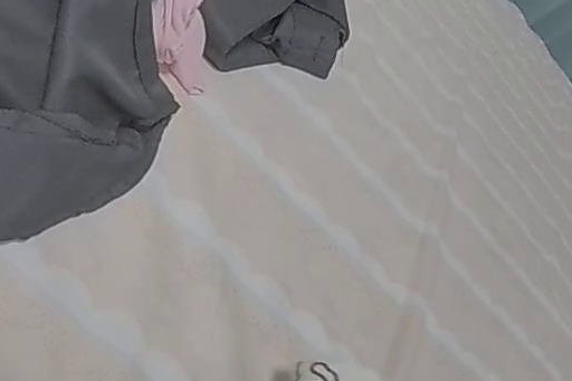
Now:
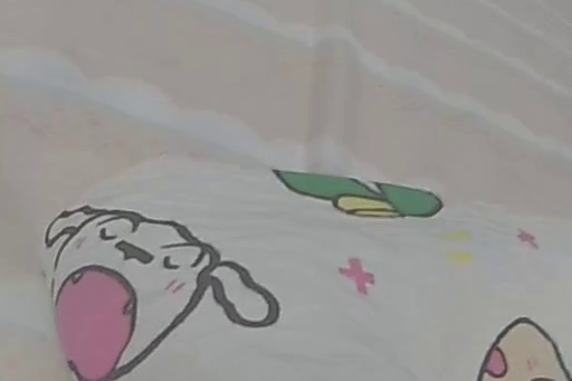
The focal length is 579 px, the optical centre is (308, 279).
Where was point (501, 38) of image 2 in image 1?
[515, 305]
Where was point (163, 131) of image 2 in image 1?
[319, 355]
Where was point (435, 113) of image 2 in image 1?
[451, 367]
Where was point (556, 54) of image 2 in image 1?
[549, 321]
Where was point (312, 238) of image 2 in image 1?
out of view
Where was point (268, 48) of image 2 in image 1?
[379, 303]
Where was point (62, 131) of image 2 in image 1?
[276, 343]
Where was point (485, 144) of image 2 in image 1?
out of view
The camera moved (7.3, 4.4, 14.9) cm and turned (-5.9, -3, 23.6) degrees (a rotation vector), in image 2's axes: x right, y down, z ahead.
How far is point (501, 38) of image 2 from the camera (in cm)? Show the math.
Match in image 1: (515, 305)
Lens distortion: too large to triangulate
Depth ~ 33.8 cm
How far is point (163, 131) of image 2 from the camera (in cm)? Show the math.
Match in image 1: (319, 355)
Lens distortion: small
With the camera's turn undone = (319, 355) rotated by (5.9, 3, -23.6) degrees = (366, 280)
Shift in x = 366 - 163 = 203 px
Pixels from centre = 366 - 308 = 58 px
Depth = (focal length * move right - pixels from centre * move ahead) / shift = (579 * 7.3 - 58 * 14.9) / 203 = (4226.7 - 864.2) / 203 = 3362.5 / 203 = 16.6 cm
